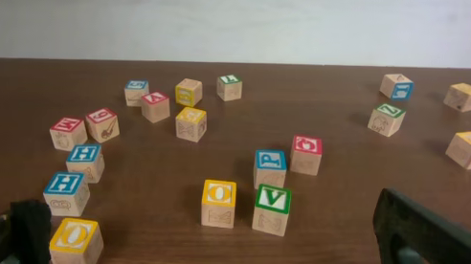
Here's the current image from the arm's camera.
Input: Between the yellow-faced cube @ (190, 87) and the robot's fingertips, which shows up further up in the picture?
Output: the yellow-faced cube @ (190, 87)
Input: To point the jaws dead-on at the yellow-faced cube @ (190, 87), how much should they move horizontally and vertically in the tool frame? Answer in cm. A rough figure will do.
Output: left: 2 centimeters; down: 11 centimeters
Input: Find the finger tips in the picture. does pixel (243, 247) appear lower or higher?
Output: lower
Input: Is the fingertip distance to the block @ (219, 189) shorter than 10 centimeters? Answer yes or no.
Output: no
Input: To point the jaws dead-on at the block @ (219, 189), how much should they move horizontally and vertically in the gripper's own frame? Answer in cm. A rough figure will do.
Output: right: 2 centimeters; down: 13 centimeters
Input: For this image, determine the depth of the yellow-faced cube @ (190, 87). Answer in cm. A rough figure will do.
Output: 47 centimeters
